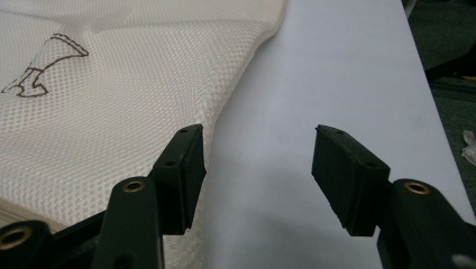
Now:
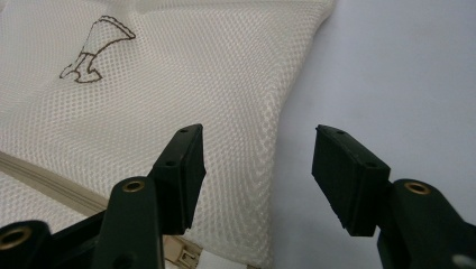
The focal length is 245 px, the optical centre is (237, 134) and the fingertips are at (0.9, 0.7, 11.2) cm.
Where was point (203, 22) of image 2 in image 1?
[153, 40]
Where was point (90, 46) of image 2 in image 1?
[38, 62]
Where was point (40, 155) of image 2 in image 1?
out of view
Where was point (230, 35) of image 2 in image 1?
[177, 50]
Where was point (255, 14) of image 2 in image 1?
[200, 30]
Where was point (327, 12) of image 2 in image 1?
[271, 31]
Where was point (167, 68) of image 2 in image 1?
[117, 83]
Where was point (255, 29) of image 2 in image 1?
[199, 44]
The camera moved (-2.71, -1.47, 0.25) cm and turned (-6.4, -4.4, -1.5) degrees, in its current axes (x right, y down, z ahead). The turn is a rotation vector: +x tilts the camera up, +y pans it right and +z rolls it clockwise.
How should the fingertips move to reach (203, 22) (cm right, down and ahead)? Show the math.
Match in image 1: (153, 40)
Lens distortion: small
Corrected for the turn = (153, 40) rotated by (6.4, 4.4, 1.5) degrees = (173, 8)
Shift in x = 173 - 203 = -30 px
Pixels from centre = 173 - 237 = -64 px
Depth = (focal length * move right - pixels from centre * move ahead) / shift = (245 * (-2.71) - (-64) * 0.25) / (-30) = (-663.95 - (-16)) / (-30) = -647.95 / (-30) = 21.6 cm
Right of the camera = (x - centre x) * depth / focal length = (203 - 237) * 21.6 / 245 = -3.0 cm
Down from the camera = (y - centre y) * depth / focal length = (22 - 134) * 21.6 / 245 = -9.9 cm
From the fingertips = (right, down, depth) - fingertips = (-3.0, -9.9, 21.6) - (0.9, 0.7, 11.2) = (-3.9, -10.6, 10.4) cm
Between the fingers? no
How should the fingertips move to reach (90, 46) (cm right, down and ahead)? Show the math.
Match in image 1: (38, 62)
Lens distortion: small
Corrected for the turn = (38, 62) rotated by (6.4, 4.4, 1.5) degrees = (63, 31)
Shift in x = 63 - 90 = -27 px
Pixels from centre = 63 - 237 = -174 px
Depth = (focal length * move right - pixels from centre * move ahead) / shift = (245 * (-2.71) - (-174) * 0.25) / (-27) = (-663.95 - (-43.5)) / (-27) = -620.45 / (-27) = 23.0 cm
Right of the camera: about -14.0 cm
Down from the camera: about -8.3 cm
From the fingertips = (right, down, depth) - fingertips = (-14.0, -8.3, 23.0) - (0.9, 0.7, 11.2) = (-14.9, -9.0, 11.8) cm
Between the fingers? no
